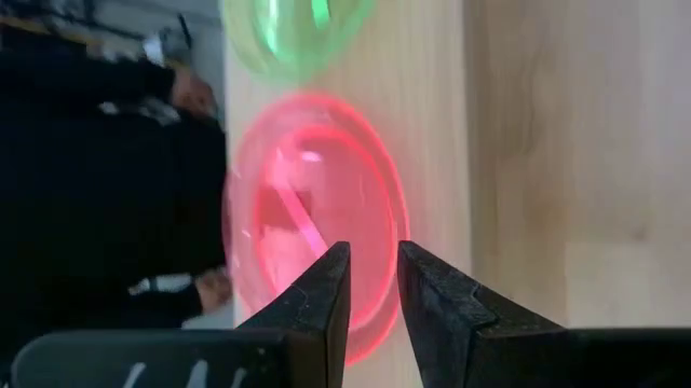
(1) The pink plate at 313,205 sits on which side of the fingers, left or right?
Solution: For the pink plate at 313,205, it's left.
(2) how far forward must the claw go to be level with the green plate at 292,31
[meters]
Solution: Around 0.128 meters forward.
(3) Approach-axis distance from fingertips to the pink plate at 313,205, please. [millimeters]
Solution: Close to 90 millimeters.
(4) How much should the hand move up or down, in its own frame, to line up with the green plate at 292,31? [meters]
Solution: Shift 0.077 meters up.
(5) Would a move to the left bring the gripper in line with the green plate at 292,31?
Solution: Yes
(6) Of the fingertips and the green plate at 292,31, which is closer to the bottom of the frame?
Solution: The fingertips are closer to the bottom edge than the green plate at 292,31.
